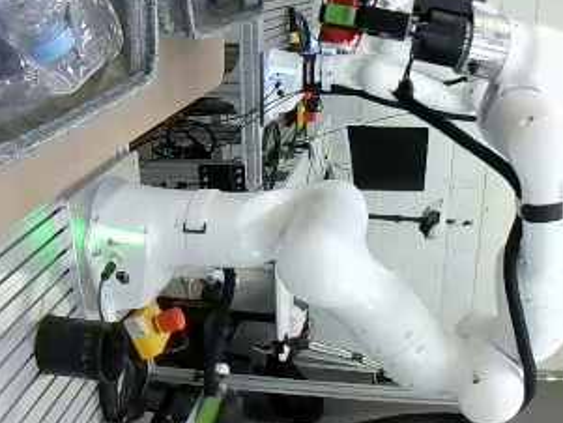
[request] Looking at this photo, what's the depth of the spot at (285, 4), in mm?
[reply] 2176 mm
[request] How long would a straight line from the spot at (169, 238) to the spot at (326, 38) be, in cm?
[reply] 36.1 cm
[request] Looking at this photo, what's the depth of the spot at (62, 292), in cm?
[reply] 91.9 cm
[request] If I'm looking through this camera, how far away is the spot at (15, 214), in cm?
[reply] 55.1 cm
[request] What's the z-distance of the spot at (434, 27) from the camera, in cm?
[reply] 76.5 cm
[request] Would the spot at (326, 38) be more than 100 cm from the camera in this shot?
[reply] No
